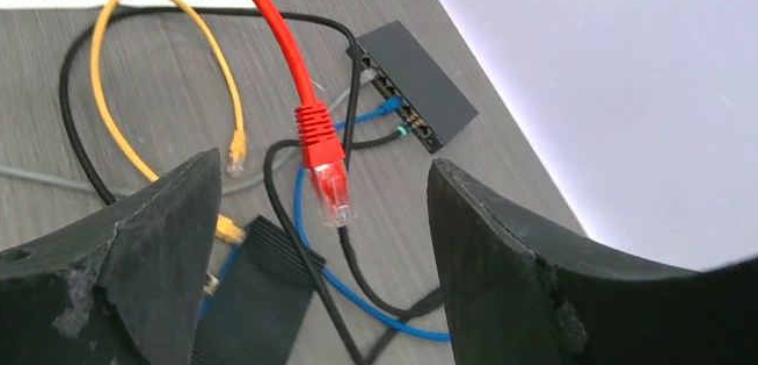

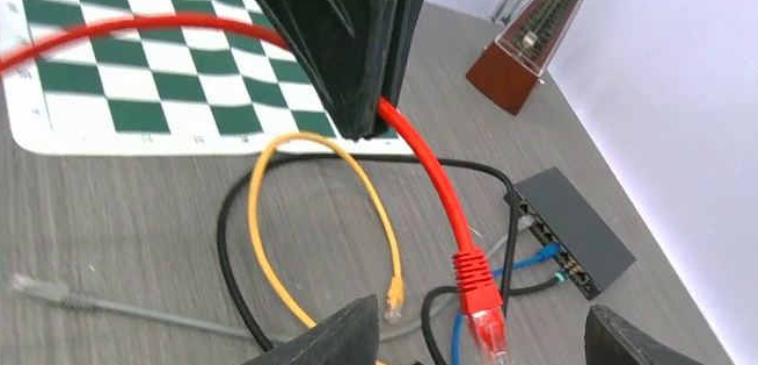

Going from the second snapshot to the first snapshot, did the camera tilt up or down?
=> down
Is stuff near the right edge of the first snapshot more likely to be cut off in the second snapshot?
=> yes
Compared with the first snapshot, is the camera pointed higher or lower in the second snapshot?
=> higher
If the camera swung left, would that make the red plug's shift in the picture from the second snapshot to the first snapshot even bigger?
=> no
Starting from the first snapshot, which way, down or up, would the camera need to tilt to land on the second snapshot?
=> up
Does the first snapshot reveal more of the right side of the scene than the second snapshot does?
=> yes
